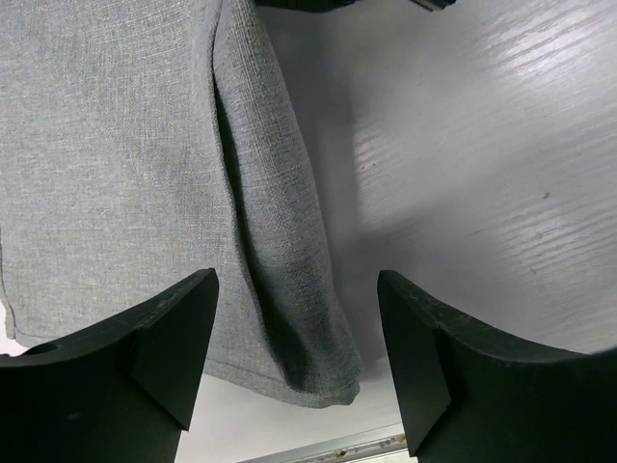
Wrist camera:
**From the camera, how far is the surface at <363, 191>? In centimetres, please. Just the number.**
17.5

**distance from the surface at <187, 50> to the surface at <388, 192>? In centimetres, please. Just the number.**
12.1

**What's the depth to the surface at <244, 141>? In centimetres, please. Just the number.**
14.9

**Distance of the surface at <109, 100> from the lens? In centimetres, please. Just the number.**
20.7

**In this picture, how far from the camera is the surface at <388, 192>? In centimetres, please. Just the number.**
17.2

